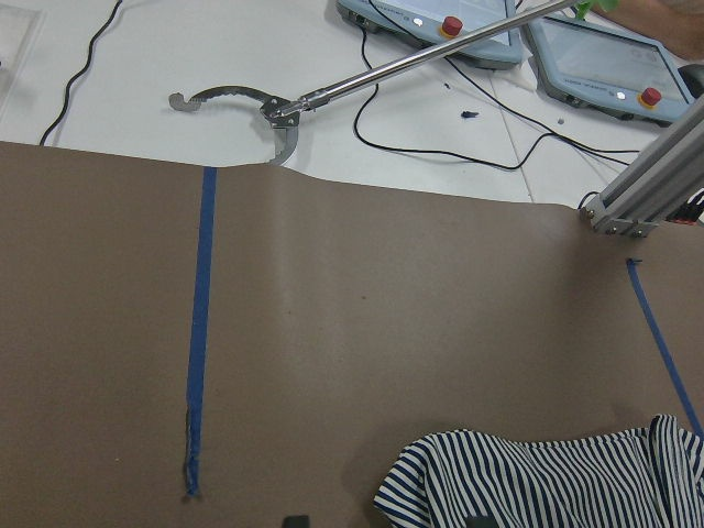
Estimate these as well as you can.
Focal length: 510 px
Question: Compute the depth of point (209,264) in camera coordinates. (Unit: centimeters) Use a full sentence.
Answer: The z-distance from the camera to point (209,264) is 37.6 centimeters.

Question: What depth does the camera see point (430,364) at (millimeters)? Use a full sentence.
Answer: The distance from the camera to point (430,364) is 384 millimeters.

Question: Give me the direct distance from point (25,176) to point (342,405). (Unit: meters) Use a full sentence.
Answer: Point (342,405) lies at a distance from point (25,176) of about 0.283 meters.

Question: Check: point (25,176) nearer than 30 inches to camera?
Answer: yes

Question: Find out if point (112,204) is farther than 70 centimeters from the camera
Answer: no

